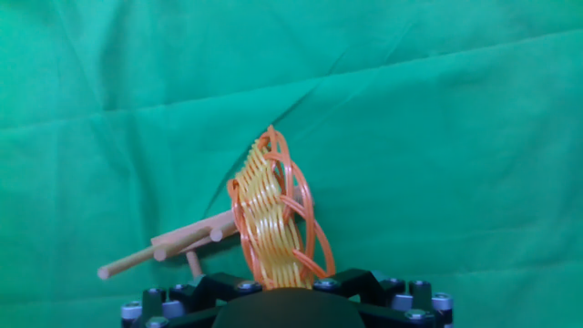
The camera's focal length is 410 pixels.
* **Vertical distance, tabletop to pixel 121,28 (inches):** 0.0
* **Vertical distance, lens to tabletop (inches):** 14.2
